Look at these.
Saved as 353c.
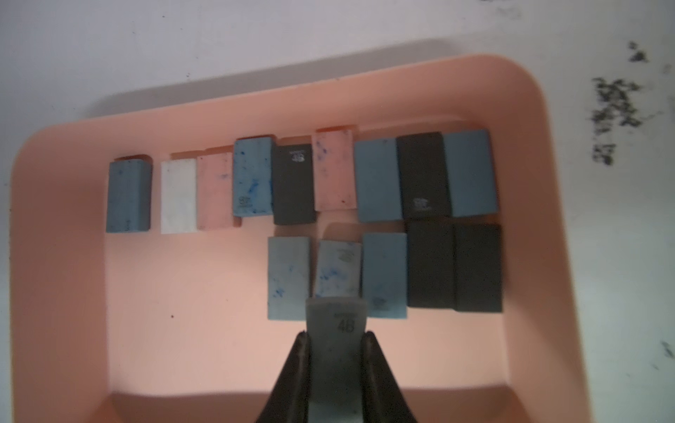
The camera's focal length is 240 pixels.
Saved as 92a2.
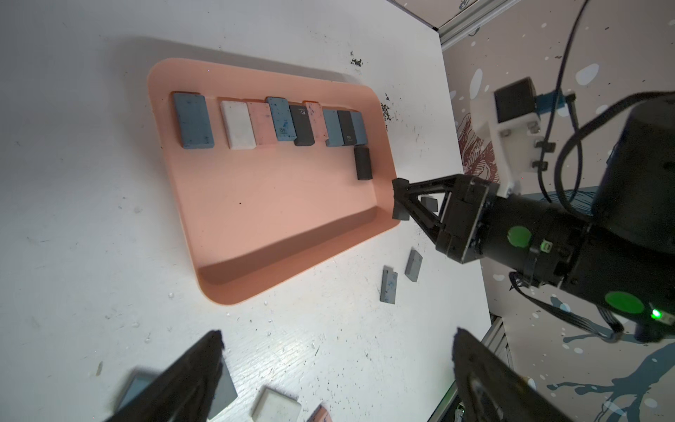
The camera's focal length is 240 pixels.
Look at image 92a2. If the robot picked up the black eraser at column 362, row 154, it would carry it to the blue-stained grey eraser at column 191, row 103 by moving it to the left in the frame.
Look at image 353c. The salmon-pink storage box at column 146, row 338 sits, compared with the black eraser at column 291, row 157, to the left in the photo.
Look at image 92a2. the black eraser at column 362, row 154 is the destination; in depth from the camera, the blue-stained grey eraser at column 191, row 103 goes farther
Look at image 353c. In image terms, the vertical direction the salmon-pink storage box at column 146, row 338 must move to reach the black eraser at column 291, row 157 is up.
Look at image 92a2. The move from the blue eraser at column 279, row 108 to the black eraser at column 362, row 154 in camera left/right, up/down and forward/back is 4.0 inches right, 1.2 inches down and 3.1 inches forward.
